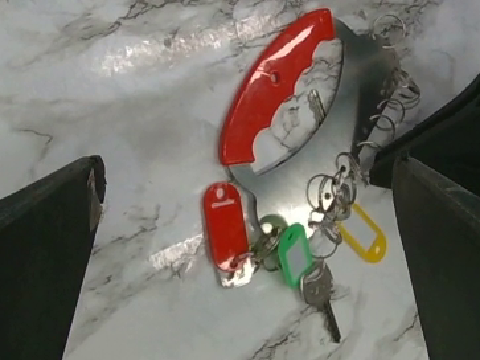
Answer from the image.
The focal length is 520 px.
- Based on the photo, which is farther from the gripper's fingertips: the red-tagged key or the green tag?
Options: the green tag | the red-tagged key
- the green tag
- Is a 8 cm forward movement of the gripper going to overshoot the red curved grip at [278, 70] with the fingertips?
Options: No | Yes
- No
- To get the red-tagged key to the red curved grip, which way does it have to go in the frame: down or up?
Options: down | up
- up
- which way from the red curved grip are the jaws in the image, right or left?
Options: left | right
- left
